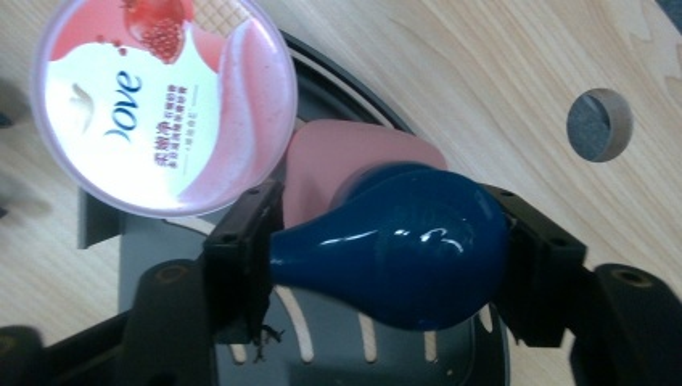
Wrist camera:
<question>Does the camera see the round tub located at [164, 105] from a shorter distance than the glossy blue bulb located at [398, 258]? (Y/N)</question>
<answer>N.</answer>
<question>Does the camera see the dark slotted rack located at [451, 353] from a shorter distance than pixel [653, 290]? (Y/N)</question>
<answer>N.</answer>
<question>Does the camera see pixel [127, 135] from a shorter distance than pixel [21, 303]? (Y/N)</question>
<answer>Y.</answer>
